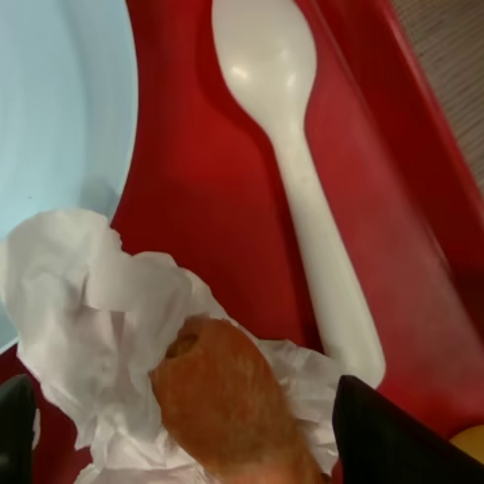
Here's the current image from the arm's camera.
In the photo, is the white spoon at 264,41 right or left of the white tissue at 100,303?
right

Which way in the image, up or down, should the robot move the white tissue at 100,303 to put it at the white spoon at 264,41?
up

